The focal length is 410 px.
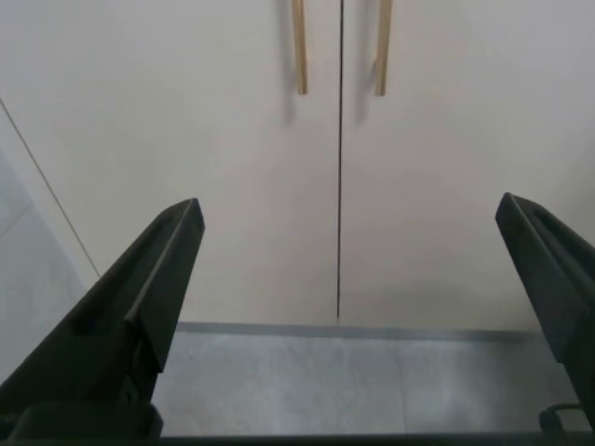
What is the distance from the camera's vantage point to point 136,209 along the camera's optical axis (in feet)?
1.94

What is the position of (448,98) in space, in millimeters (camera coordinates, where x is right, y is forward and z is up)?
(170, 444, 140)

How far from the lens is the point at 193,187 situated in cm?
55.7

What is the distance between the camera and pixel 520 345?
0.79 metres

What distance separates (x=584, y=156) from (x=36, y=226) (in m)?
0.76

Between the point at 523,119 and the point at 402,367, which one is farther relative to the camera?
the point at 402,367

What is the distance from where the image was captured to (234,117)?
48.3 centimetres

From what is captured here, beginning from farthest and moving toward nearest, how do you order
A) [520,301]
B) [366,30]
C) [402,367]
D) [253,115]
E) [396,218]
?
[402,367] → [520,301] → [396,218] → [253,115] → [366,30]

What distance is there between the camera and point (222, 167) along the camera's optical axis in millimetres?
532

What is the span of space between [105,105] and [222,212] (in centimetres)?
19.5

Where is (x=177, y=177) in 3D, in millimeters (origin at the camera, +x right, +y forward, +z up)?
(-158, 549, 60)

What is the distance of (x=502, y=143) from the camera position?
1.553ft

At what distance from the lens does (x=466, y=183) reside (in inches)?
20.31

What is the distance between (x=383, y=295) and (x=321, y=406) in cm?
24.4

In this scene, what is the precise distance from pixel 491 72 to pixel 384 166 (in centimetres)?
16.0

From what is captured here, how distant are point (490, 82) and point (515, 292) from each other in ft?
1.25

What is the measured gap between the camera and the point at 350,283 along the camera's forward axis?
2.174 feet

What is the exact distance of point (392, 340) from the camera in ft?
2.68

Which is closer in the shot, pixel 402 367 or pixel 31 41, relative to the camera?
pixel 31 41

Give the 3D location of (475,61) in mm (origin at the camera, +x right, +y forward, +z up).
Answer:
(188, 415, 171)

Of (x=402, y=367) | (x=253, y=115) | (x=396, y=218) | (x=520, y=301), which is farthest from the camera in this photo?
(x=402, y=367)

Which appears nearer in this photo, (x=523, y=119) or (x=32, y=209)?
(x=523, y=119)

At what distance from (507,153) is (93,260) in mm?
635
